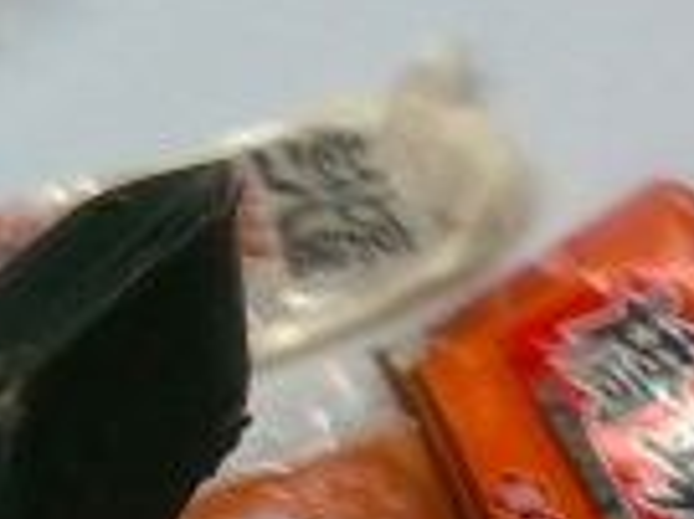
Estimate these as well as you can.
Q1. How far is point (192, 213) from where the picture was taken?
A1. 8.8 centimeters

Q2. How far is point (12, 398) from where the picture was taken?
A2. 6.9 centimeters

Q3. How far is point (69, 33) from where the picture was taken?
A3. 43.3 centimeters

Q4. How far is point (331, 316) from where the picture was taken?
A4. 29.0 centimeters

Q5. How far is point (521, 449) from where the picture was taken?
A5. 24.2 centimeters

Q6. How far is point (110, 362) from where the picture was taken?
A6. 7.7 centimeters

